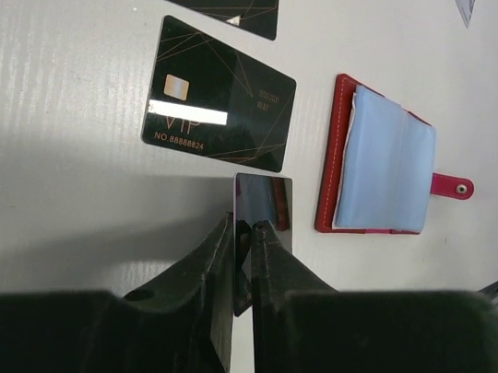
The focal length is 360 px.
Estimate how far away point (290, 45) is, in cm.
19.8
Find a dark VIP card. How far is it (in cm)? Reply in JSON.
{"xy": [219, 104], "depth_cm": 17.0}
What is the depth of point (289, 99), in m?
0.202
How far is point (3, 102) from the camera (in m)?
0.111
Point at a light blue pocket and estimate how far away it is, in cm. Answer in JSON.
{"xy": [387, 168], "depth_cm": 27.0}
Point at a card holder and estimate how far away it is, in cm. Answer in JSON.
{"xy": [443, 186], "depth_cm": 35.1}
